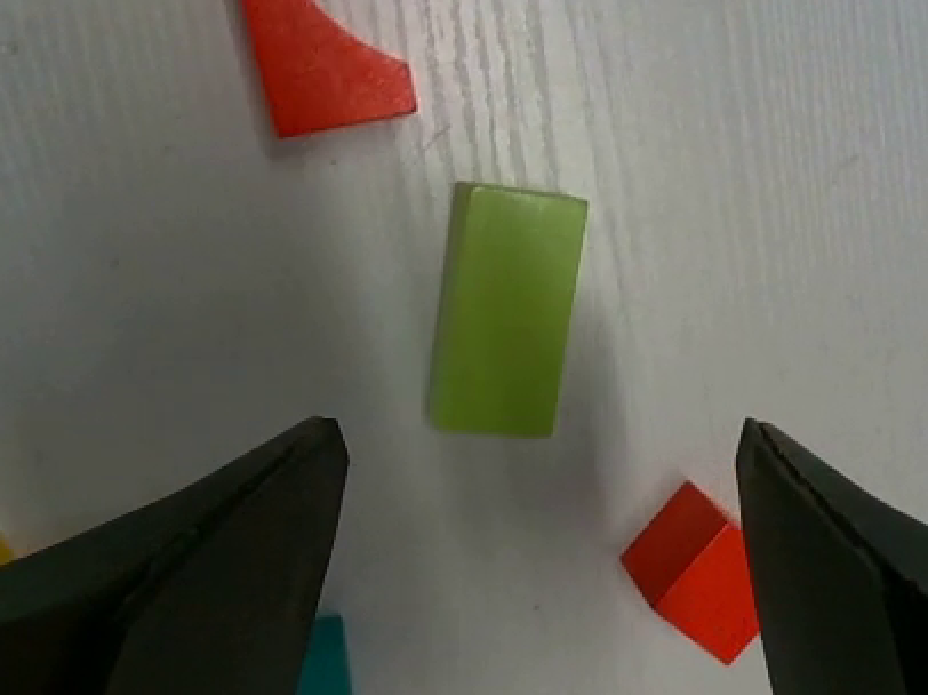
the lime-green bar at pixel (508, 309) axial distance ahead of gripper (inches) = 1.5
viewer distance to the small red cube at pixel (693, 570) (inches) = 7.5
lateral move to align with the lime-green bar at pixel (508, 309) (inches; use signs: + is right) = -0.3
